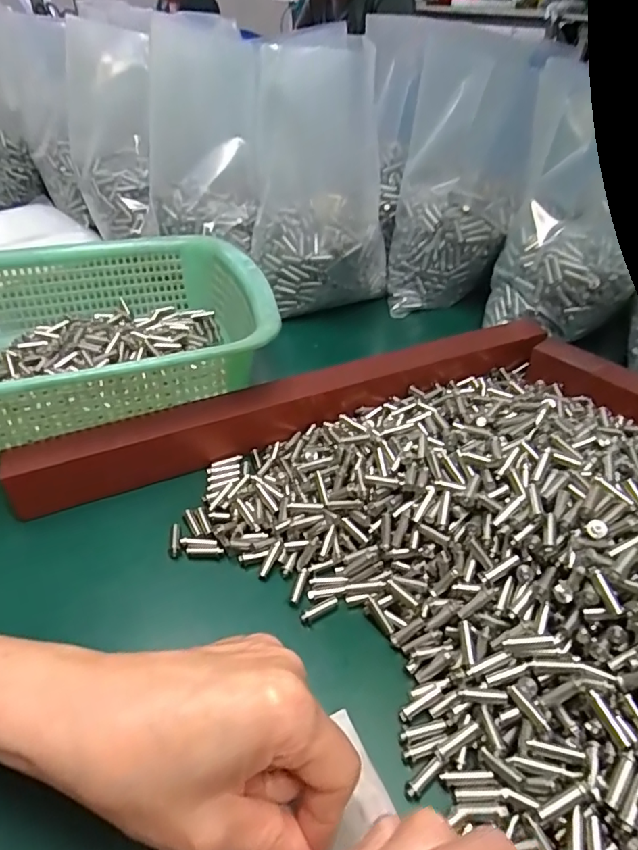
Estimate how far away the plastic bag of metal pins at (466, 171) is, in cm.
48.6
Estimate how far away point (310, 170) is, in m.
0.425
